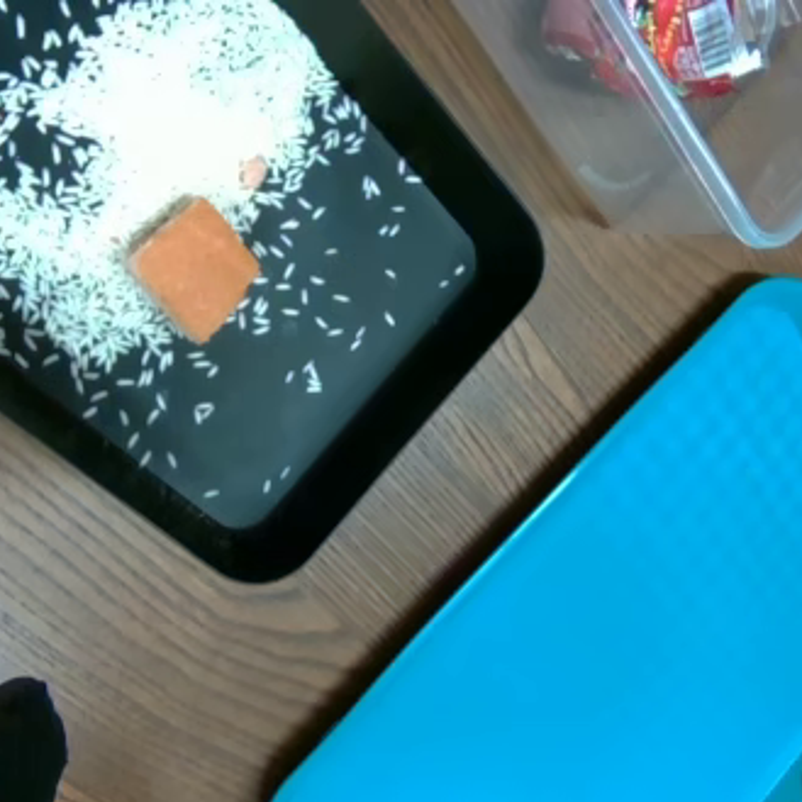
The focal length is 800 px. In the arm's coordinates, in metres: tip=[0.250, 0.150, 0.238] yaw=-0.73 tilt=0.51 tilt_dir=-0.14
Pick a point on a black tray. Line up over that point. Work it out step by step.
Black tray: at (283, 454)
Spot straight below the gripper: (174, 423)
Offset right in the picture: about 0.043 m
Offset up in the picture: about -0.015 m
Picture right, in the arm's axes = (cos(yaw), sin(yaw)) = (cos(-0.73), sin(-0.73)) = (0.745, -0.667)
Picture up, in the arm's axes = (-sin(yaw), cos(yaw)) = (0.667, 0.745)
Move = offset right * picture right + offset up * picture up = 0.043 * (0.745, -0.667) + (-0.015) * (0.667, 0.745) = (0.022, -0.040) m
Goal = tip + move = (0.250, 0.150) + (0.022, -0.040) = (0.272, 0.110) m
Distance to move = sqrt(0.022^2 + (-0.040)^2) = 0.046 m
Lined up before the move (within 0.02 m)? 0.046 >= 0.02, so no
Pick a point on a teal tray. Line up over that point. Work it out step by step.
Teal tray: at (717, 586)
Spot straight below the gripper: (174, 423)
Offset right in the picture: about 0.292 m
Offset up in the picture: about -0.110 m
Picture right, in the arm's axes = (cos(yaw), sin(yaw)) = (cos(-0.73), sin(-0.73)) = (0.745, -0.667)
Picture up, in the arm's axes = (-sin(yaw), cos(yaw)) = (0.667, 0.745)
Move = offset right * picture right + offset up * picture up = 0.292 * (0.745, -0.667) + (-0.110) * (0.667, 0.745) = (0.144, -0.277) m
Goal = tip + move = (0.250, 0.150) + (0.144, -0.277) = (0.394, -0.127) m
Distance to move = sqrt(0.144^2 + (-0.277)^2) = 0.312 m
Lined up before the move (within 0.02 m)? 0.312 >= 0.02, so no
